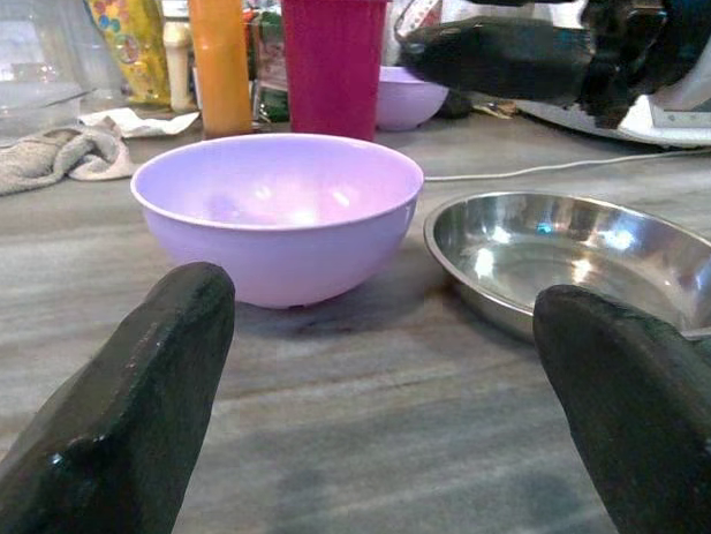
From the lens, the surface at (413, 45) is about 0.166 m away.
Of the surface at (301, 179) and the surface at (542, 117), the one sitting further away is the surface at (542, 117).
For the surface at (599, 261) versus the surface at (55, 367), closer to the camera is the surface at (55, 367).
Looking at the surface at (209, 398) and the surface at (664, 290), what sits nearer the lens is the surface at (209, 398).
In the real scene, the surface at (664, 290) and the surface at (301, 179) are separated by 0.211 m, point to point.
